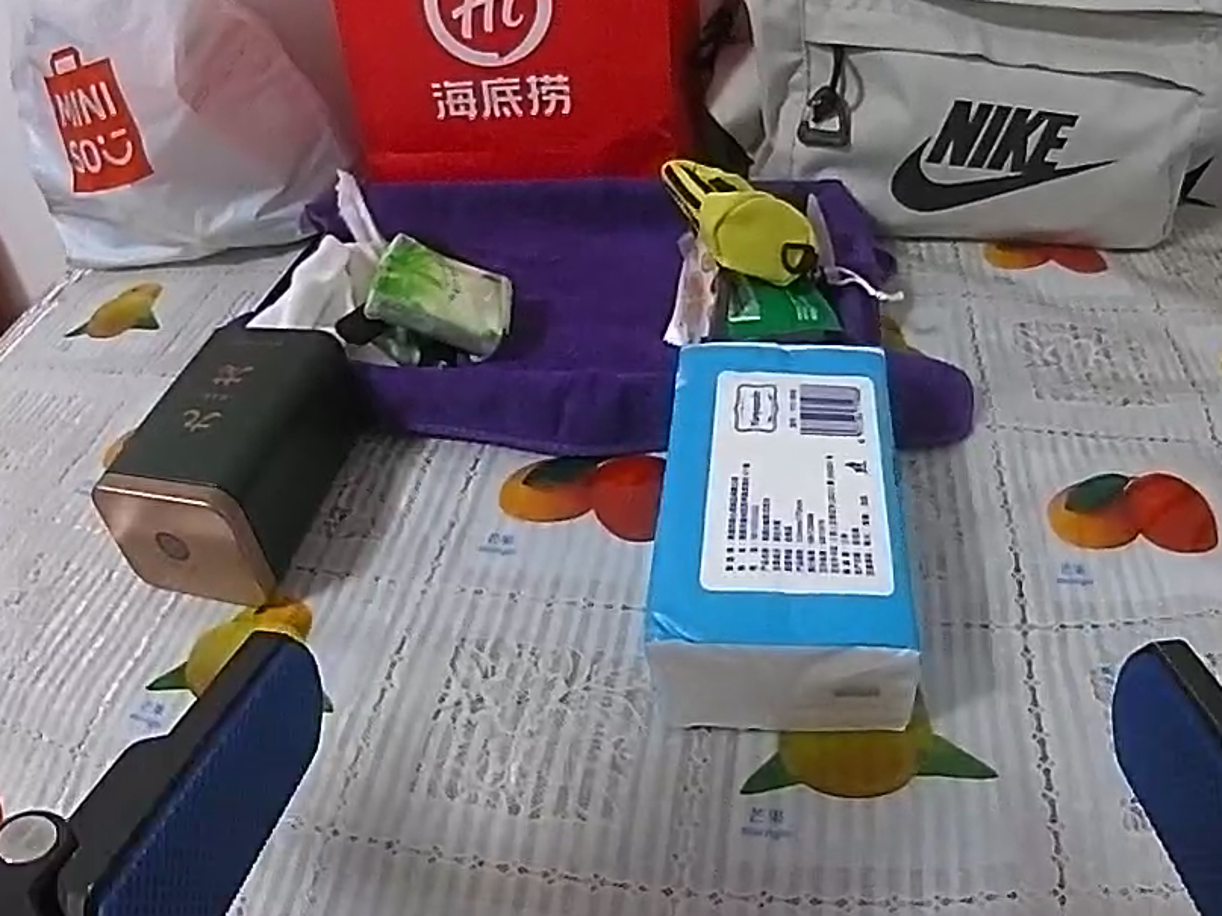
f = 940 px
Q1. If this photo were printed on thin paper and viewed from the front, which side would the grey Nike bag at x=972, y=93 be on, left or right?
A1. right

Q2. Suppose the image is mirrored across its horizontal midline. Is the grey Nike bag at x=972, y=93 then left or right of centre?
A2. right

